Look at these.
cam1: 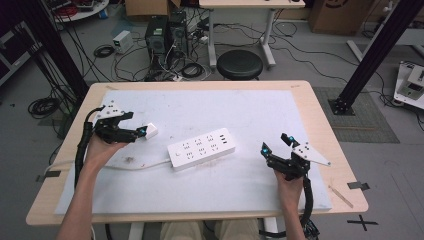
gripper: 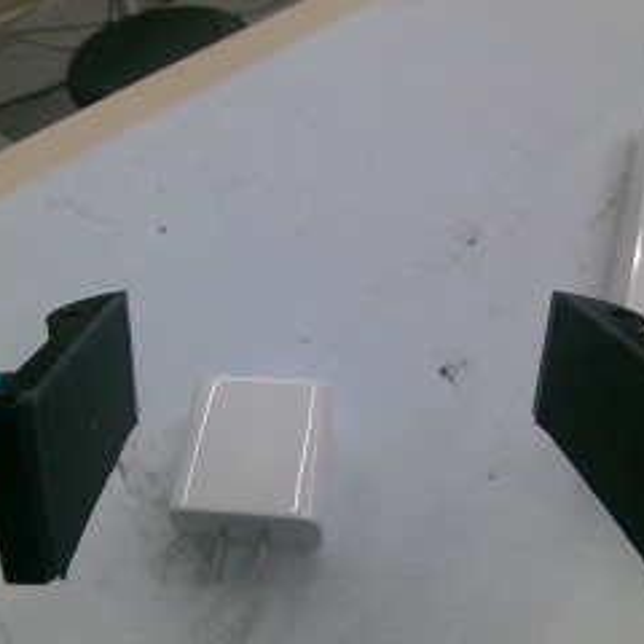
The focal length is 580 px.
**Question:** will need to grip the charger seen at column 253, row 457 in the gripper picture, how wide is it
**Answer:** I'd estimate 4.4 cm.

